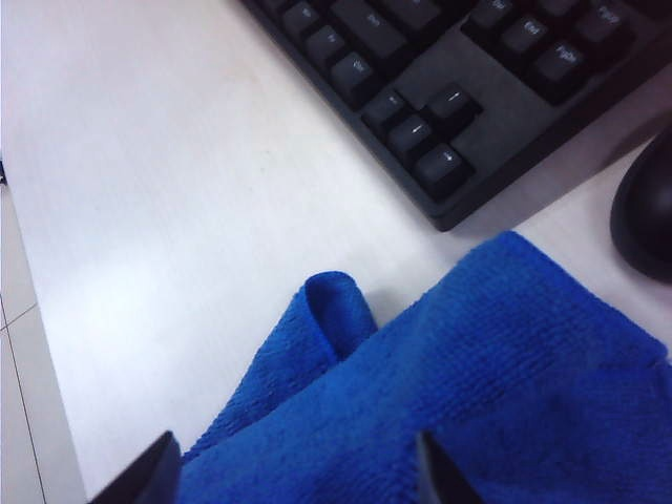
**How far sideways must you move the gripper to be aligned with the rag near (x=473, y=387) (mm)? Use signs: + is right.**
40

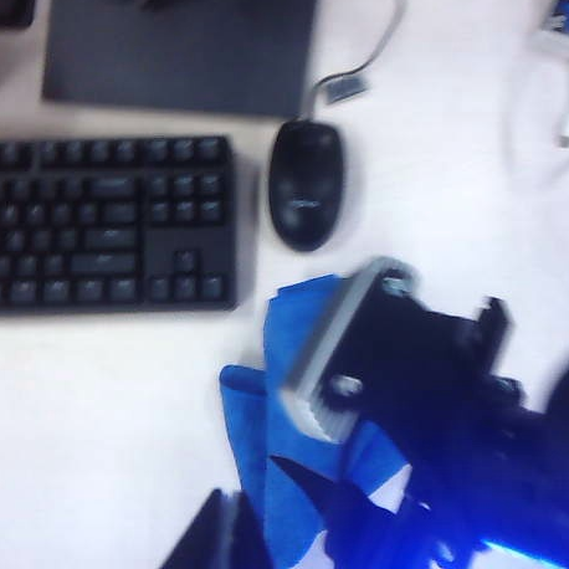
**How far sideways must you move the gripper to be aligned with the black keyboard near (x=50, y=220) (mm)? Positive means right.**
-169

